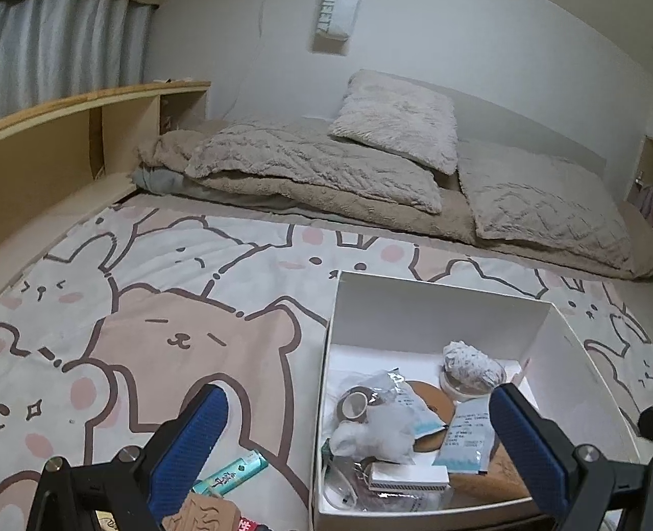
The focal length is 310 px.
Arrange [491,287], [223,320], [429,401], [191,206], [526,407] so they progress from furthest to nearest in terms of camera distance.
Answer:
[191,206], [491,287], [223,320], [429,401], [526,407]

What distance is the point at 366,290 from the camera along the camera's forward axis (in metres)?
0.369

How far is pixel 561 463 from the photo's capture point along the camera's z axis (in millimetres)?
51

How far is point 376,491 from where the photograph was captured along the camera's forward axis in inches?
8.21

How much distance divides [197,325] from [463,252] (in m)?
0.643

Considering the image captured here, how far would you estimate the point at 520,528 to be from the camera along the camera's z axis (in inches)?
6.82

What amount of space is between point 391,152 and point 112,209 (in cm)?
77.0

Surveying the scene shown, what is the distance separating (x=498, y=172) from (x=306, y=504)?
0.967 metres

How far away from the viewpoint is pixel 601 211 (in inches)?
29.96

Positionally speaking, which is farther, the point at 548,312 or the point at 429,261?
the point at 429,261

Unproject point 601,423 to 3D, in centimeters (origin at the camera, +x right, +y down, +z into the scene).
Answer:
(30.0, 16.6, 21.0)

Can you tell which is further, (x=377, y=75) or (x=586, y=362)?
(x=377, y=75)

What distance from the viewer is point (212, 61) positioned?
986 millimetres

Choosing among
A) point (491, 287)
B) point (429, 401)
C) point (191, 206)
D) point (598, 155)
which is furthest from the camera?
point (598, 155)

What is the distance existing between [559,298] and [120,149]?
1.341m

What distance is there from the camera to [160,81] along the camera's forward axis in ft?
3.065

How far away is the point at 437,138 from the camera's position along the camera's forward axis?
2.782 ft

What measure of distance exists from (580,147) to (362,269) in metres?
1.224

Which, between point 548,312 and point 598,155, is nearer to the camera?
point 548,312

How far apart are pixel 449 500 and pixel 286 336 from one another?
0.296 m

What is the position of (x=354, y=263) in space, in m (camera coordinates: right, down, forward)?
(0.054, -0.003, 0.605)

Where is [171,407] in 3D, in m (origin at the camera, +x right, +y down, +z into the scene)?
(-0.183, 0.156, 0.303)

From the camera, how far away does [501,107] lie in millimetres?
968
